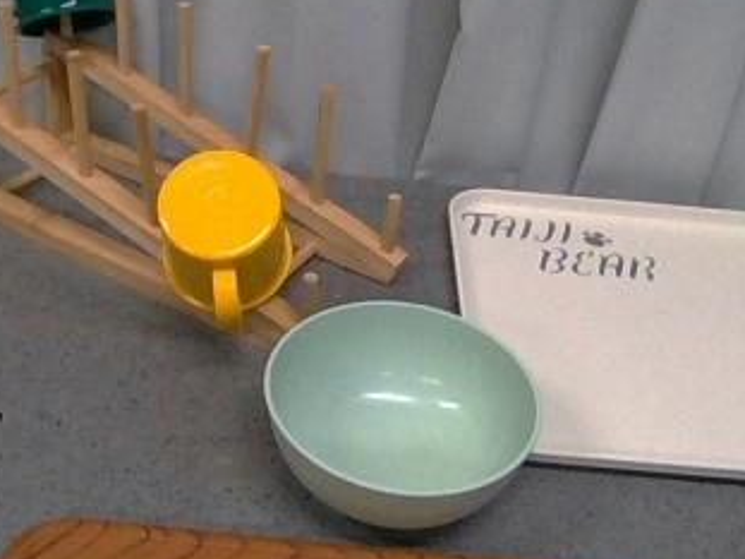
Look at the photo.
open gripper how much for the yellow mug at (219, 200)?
6.7 cm
